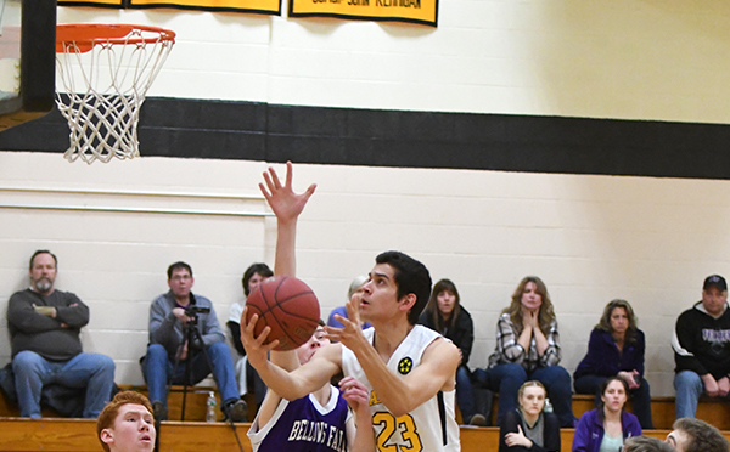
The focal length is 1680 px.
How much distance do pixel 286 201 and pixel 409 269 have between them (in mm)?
651

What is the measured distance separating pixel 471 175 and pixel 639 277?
204 centimetres

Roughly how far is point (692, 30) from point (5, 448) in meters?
8.54

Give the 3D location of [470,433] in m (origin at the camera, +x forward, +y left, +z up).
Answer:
(13.77, -0.86, -1.70)

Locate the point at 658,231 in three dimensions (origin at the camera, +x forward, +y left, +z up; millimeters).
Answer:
(17187, -3012, -56)

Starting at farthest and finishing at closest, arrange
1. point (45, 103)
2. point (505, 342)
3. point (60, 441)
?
1. point (505, 342)
2. point (60, 441)
3. point (45, 103)

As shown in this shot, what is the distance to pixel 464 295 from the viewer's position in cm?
1669

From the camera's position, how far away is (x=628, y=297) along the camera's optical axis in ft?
56.0

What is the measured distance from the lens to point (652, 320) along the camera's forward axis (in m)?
17.1

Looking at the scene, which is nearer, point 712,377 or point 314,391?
point 314,391

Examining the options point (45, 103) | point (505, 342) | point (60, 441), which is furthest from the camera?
point (505, 342)

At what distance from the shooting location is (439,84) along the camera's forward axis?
55.2 feet

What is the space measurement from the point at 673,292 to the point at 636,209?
92cm

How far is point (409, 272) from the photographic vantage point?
7762mm

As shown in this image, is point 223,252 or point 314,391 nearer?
point 314,391

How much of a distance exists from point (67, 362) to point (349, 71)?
4.33m

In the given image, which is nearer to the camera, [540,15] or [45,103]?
[45,103]

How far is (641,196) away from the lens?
17.2 m

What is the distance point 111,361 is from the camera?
14.2 m

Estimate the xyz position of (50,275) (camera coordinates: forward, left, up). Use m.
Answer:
(14.83, 2.78, -0.44)

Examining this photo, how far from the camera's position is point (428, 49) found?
16.8 m

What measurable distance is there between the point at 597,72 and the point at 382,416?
10157 millimetres

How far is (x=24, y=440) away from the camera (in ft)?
42.4
